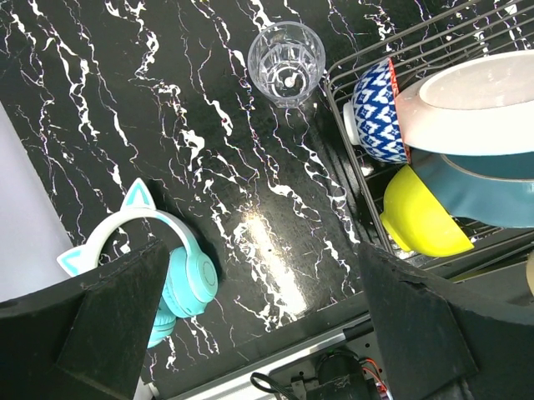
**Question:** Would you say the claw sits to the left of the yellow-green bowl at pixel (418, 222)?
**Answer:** yep

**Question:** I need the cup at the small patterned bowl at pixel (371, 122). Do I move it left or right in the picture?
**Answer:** right

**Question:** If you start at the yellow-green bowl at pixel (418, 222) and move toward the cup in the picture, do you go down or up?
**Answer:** up

